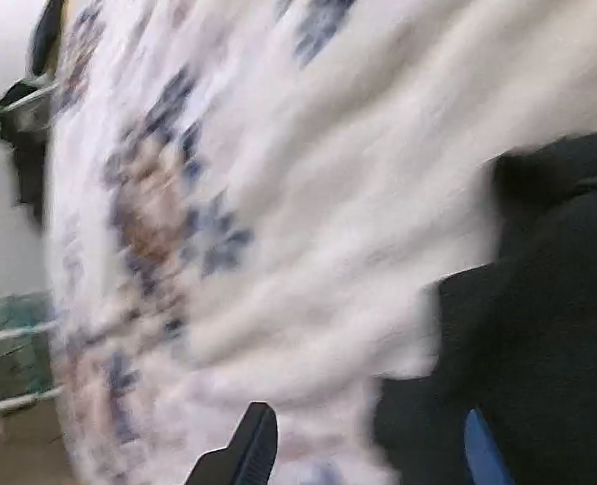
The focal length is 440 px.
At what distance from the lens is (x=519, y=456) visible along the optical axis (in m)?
0.08

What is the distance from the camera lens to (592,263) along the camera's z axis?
10.8 centimetres

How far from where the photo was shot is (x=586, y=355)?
10.8cm

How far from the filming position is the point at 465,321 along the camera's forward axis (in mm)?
138

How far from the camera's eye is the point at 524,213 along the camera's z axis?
129 mm

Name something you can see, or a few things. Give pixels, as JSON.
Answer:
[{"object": "blanket", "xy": [374, 116]}, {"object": "teal stand", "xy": [2, 351]}]

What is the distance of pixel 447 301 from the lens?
0.480ft

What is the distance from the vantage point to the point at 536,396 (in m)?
0.12

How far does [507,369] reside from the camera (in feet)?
0.42

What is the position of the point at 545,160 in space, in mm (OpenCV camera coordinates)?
(75, -28, 119)
